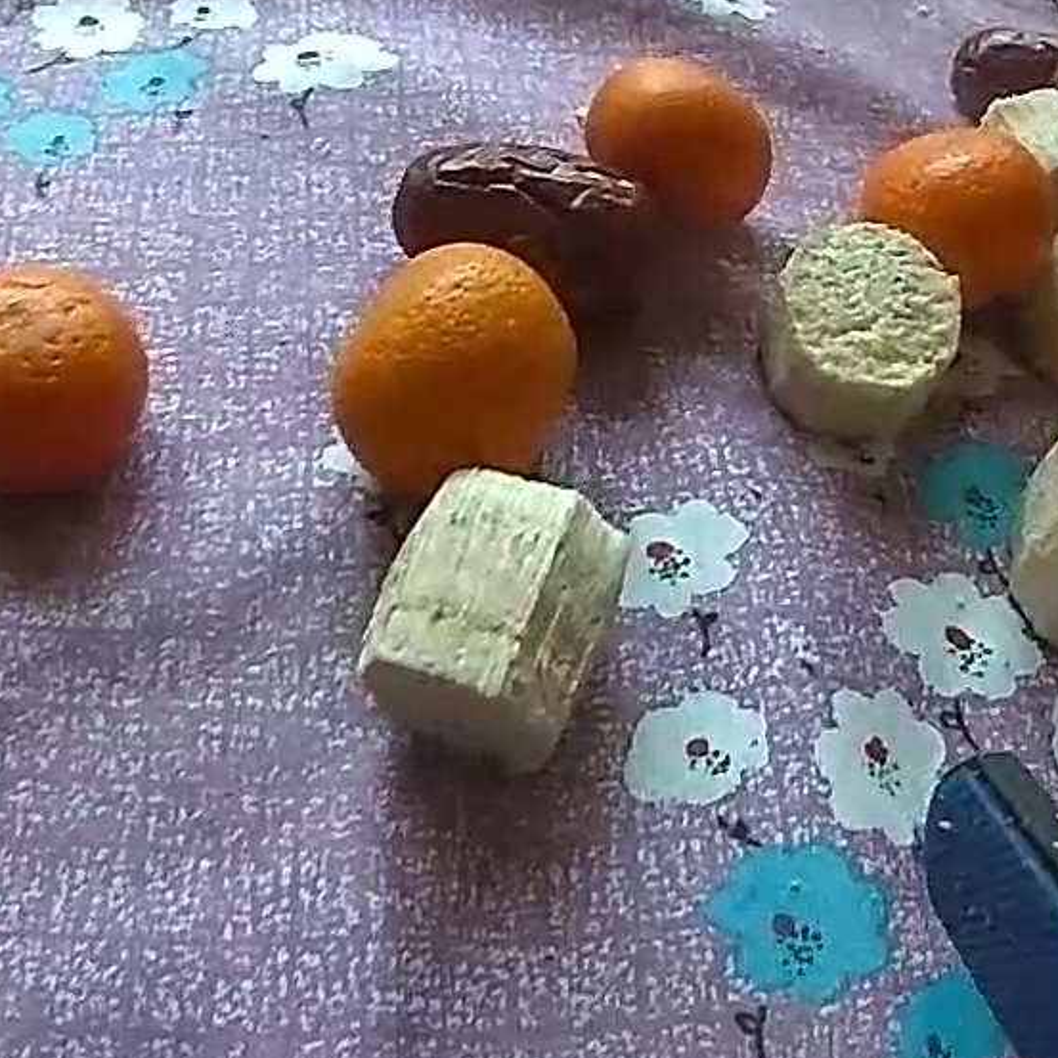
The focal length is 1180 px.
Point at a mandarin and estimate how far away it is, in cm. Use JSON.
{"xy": [29, 375], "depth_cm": 15.3}
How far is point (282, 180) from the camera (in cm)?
21.3
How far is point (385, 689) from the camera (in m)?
0.139
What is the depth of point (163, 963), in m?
0.129
